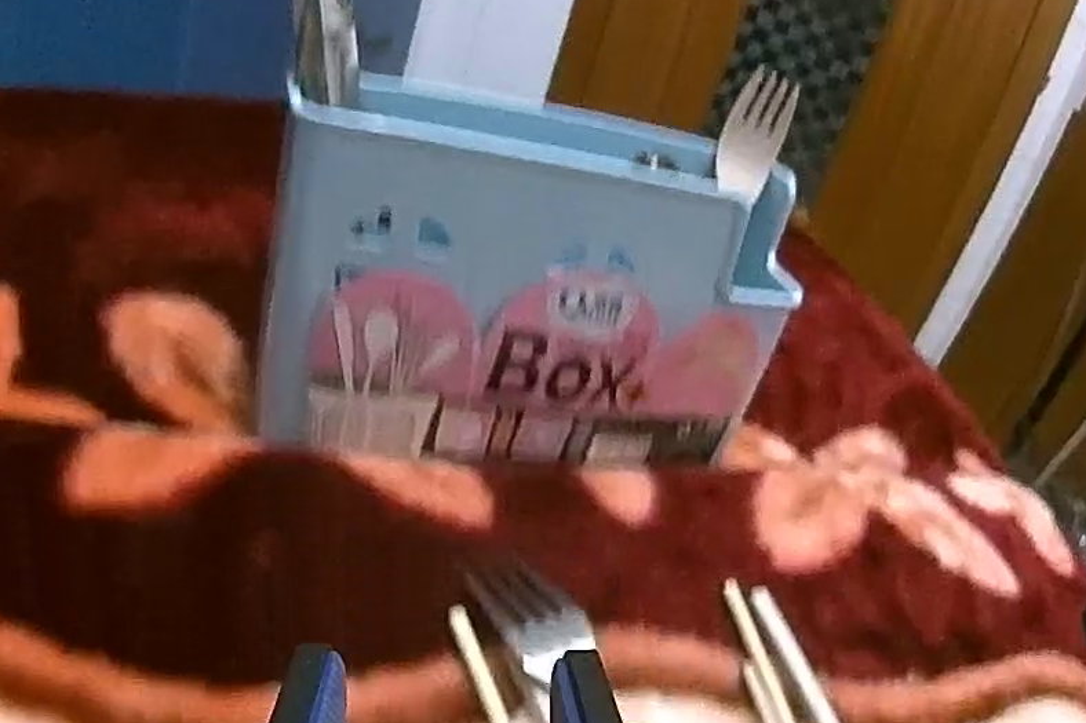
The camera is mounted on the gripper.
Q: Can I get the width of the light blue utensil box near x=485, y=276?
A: 5.1 inches
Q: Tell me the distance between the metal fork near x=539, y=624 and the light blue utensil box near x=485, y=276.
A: 4.1 inches
